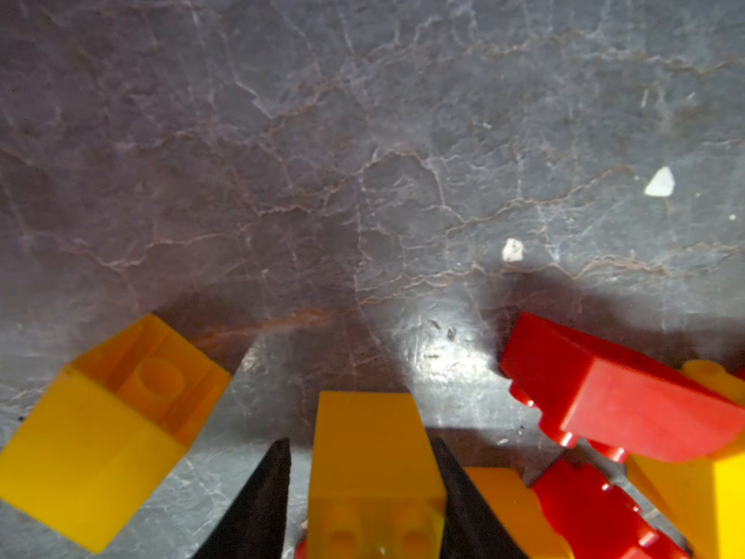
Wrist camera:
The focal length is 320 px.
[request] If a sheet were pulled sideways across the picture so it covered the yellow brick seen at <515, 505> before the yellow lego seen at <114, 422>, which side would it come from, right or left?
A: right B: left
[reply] A
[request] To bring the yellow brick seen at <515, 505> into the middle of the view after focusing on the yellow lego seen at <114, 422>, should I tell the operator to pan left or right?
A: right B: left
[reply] A
